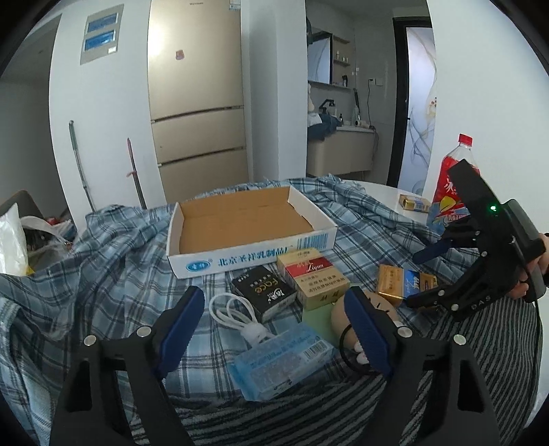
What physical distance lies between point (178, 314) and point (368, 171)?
94.97 inches

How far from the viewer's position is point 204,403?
0.122 metres

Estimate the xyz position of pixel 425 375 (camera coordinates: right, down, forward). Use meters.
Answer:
(0.132, 0.126, 0.115)

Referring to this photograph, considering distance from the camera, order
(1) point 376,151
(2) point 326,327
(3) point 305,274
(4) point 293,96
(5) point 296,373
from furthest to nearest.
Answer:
(1) point 376,151 > (4) point 293,96 > (3) point 305,274 > (2) point 326,327 > (5) point 296,373

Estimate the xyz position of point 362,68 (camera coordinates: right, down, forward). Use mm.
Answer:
(943, -1754, 1615)

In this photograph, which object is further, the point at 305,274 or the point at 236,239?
the point at 236,239

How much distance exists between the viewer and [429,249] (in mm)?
217

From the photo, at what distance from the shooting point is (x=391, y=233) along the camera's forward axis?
1.117 ft

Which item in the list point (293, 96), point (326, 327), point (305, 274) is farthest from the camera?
point (293, 96)

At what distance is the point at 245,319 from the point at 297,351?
0.079 m

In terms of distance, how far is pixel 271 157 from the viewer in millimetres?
1484

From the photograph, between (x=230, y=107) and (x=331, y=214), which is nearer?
(x=331, y=214)

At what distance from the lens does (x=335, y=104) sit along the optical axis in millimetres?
1816

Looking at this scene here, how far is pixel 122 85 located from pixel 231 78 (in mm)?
877

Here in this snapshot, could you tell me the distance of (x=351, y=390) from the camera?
0.401 feet

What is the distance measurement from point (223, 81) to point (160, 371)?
1232 millimetres

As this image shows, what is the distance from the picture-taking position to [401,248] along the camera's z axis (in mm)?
314

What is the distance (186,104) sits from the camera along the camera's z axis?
887 millimetres

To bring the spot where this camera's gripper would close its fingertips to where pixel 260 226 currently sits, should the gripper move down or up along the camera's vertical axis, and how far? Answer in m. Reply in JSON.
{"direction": "up", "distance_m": 0.044}

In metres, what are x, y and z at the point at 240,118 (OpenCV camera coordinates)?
(-0.191, -0.640, 1.064)

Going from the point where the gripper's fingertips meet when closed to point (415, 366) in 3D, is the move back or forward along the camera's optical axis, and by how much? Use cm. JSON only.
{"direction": "back", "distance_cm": 8.2}

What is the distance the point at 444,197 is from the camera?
0.299 m

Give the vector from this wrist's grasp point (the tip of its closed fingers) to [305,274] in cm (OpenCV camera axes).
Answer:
(3.6, 1.5, 10.8)

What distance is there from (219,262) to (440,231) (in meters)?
0.407

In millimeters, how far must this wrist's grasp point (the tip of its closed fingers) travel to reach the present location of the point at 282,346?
62

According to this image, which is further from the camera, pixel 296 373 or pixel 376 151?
pixel 376 151

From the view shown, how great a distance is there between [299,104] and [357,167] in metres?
0.842
